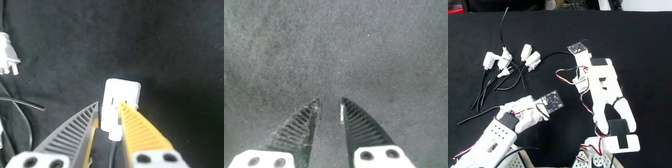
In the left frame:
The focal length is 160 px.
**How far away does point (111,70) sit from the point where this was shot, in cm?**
Approx. 16.7 centimeters

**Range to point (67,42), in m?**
Approx. 0.183 meters

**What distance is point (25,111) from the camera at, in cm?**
Approx. 19.9 centimeters

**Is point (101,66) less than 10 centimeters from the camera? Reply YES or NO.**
NO

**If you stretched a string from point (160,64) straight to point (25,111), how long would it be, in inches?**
Approx. 6.6 inches

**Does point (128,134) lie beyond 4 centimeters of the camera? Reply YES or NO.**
YES

